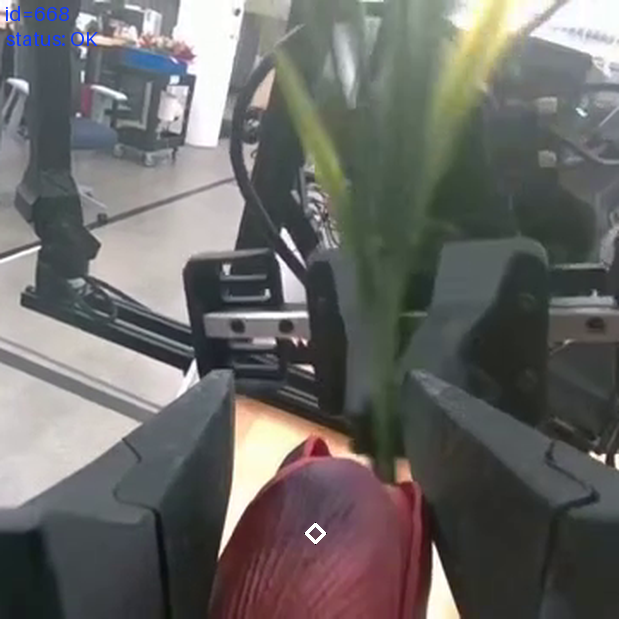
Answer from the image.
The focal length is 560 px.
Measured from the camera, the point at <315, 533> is 87 mm away.
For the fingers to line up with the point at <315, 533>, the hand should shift 4 mm left.
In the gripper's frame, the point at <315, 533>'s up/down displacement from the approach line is 8 mm down.
